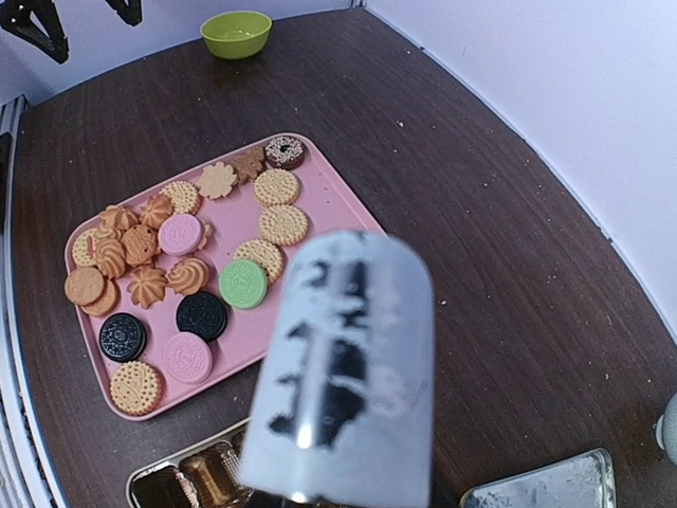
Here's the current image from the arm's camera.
**With respect to the gripper's fingertips, which is farther: the tan ridged cookie at (282, 222) or the black cookie at (201, 312)?
A) the tan ridged cookie
B) the black cookie**
A

**Taking the black cookie at (201, 312) as the fixed target, in which direction, right or left, must the pink tray at (328, 200) travel within the frame?
A) left
B) right**
A

**Quick one: in the image, is the pink tray at (328, 200) down or up from the black cookie at (201, 312)?
A) up
B) down**
A

